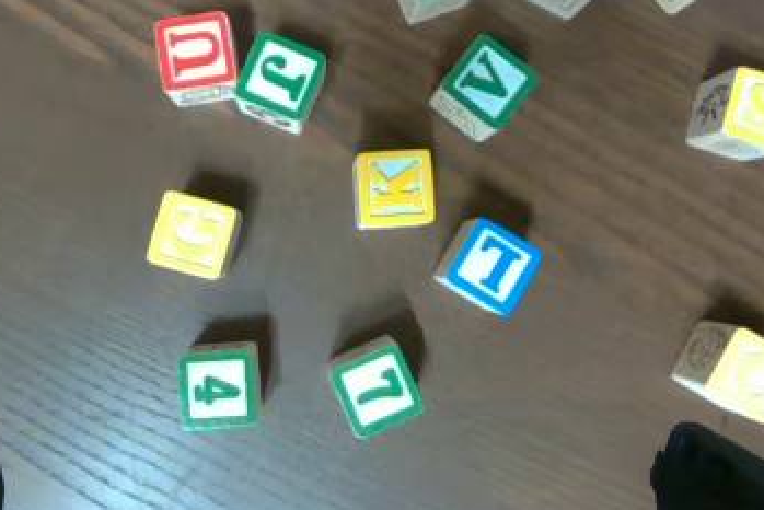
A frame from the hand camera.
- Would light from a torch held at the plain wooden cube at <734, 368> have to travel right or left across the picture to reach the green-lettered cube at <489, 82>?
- left
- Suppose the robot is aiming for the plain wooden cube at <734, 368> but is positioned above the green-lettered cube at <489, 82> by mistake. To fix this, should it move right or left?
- right
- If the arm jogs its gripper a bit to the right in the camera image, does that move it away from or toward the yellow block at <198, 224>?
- away from
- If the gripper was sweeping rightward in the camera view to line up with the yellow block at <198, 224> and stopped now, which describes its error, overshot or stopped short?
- overshot
